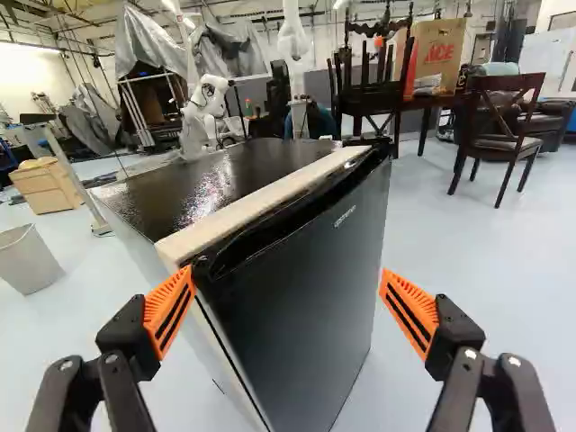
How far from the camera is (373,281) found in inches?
24.90

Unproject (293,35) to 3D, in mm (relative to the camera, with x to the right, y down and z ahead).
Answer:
(-20, -1241, 1397)

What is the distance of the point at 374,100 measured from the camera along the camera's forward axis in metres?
1.88

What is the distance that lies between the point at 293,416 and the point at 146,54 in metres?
5.50

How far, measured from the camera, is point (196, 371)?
34.84 inches

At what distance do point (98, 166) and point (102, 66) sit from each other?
3.34 m

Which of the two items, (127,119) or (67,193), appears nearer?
(67,193)

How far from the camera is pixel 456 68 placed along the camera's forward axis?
6.739 ft

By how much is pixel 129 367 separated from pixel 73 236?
9.722ft

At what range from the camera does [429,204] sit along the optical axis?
72.02 inches

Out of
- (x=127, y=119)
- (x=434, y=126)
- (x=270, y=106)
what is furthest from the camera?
(x=127, y=119)

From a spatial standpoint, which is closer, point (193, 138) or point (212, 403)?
point (212, 403)

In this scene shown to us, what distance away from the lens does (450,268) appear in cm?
120.6

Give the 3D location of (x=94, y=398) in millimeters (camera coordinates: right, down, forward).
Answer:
(-97, 83, 98)

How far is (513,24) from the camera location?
274.8 centimetres

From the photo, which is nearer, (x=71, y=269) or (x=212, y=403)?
(x=212, y=403)

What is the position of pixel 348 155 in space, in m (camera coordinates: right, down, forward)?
(0.099, -0.132, 0.412)

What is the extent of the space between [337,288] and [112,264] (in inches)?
75.71

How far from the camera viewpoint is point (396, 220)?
1688mm

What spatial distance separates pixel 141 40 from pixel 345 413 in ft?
18.60

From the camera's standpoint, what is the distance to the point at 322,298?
0.37 m

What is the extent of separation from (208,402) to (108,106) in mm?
8286

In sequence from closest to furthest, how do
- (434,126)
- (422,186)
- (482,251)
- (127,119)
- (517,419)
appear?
(517,419) → (482,251) → (422,186) → (434,126) → (127,119)
